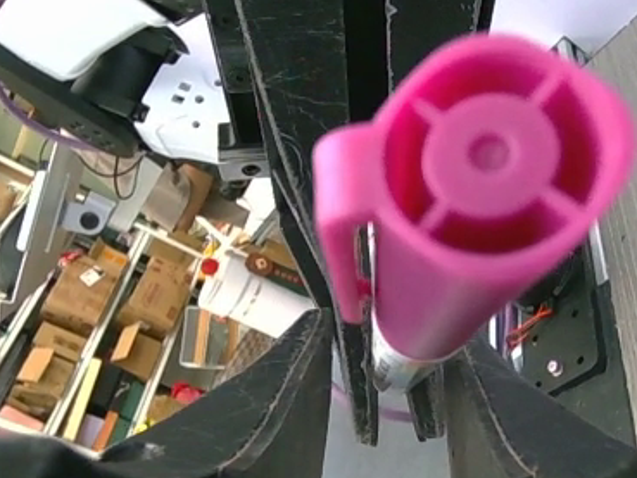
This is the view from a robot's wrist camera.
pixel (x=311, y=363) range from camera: 11.0 cm
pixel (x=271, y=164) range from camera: 19.5 cm
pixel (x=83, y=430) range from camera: 275.4 cm
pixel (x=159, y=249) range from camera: 311.8 cm
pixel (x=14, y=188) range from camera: 294.8 cm
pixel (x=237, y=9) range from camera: 14.1 cm
